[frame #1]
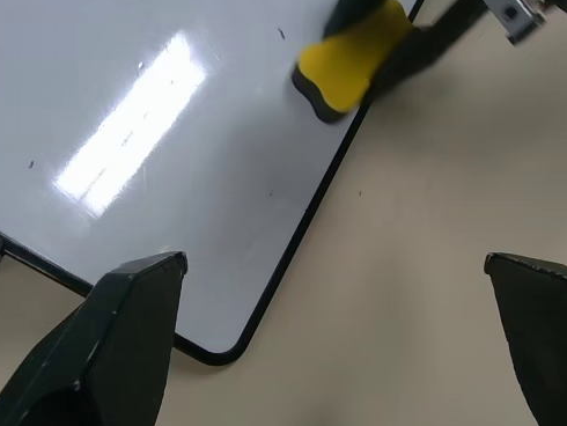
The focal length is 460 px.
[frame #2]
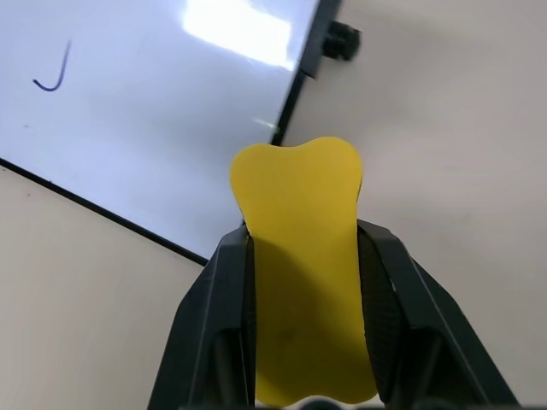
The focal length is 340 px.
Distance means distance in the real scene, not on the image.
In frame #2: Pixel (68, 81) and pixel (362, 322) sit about 7 inches from each other.
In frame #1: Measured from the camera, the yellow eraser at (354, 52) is 8 inches away.
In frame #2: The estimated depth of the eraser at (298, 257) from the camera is 3 inches.
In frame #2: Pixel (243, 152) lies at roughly 4 inches from the camera.
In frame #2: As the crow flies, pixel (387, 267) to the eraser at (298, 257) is 1 inch.
